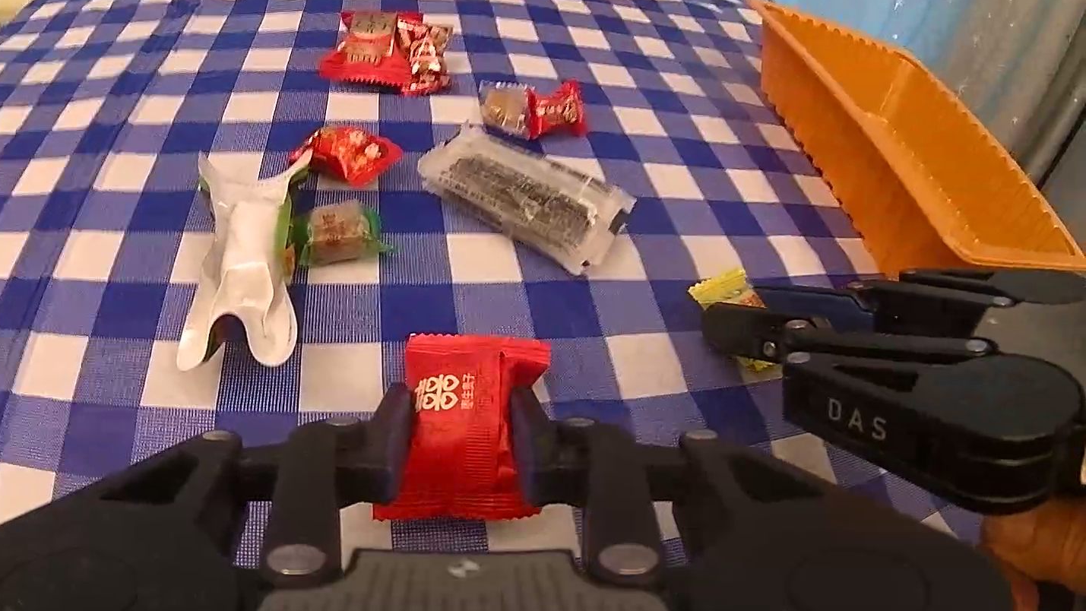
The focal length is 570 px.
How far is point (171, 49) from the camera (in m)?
0.316
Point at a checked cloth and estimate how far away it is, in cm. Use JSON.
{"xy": [41, 239], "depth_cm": 20.2}
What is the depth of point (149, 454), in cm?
15.4
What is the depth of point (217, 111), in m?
0.278
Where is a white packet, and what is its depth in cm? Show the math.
Pixel: (564, 212)
Edges: (445, 143), (612, 241)
Apparent size = √((612 − 445)² + (241 − 143)²) = 194 px
Actual size ≈ 8.4 cm
Depth = focal length × actual size / apparent size = 570 × 8.4 / 194 = 24.7 cm
